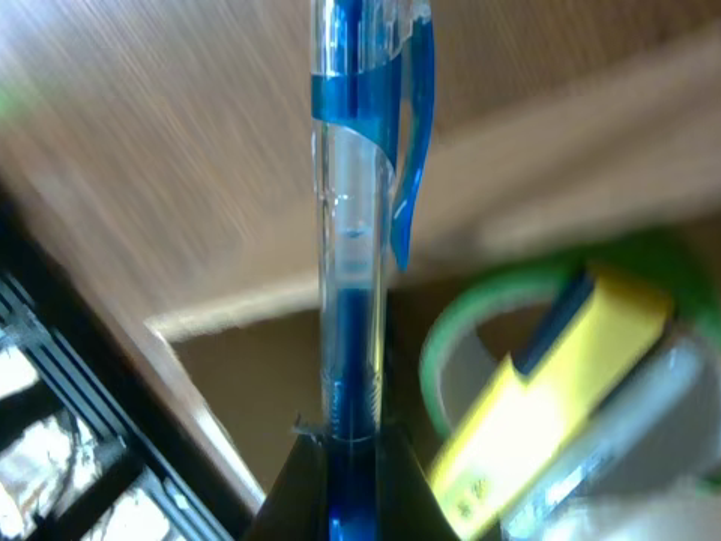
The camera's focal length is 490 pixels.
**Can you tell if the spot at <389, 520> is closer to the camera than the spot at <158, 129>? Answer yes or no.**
yes

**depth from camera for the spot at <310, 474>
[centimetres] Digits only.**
7.1

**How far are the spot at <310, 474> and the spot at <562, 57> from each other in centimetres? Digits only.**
13.5

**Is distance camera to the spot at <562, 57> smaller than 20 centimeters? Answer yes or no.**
yes

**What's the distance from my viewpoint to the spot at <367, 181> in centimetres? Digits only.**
7.3

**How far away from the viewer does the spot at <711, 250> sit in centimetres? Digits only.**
15.1

